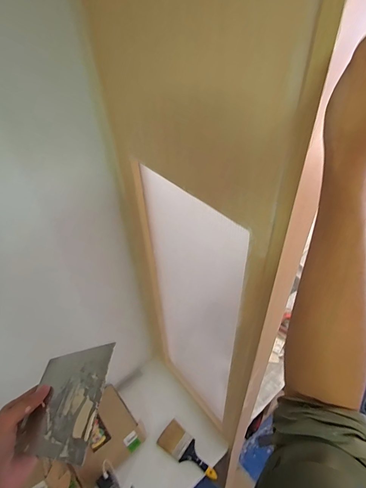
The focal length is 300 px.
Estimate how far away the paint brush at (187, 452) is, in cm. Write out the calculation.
Edge pixels: (164, 428), (216, 480)
Physical size parallel to the image plane ≈ 29.3 cm
Size in the image = √((216 - 164)² + (480 - 428)²) = 74 px
Distance = focal length × physical size / size in the image = 300 × 29.3 / 74 = 118.8 cm
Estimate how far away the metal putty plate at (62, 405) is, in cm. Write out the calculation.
Edge pixels: (110, 343), (77, 466)
Physical size parallel to the image plane ≈ 16.2 cm
Size in the image = √((110 - 77)² + (466 - 343)²) = 127 px
Distance = focal length × physical size / size in the image = 300 × 16.2 / 127 = 38.3 cm
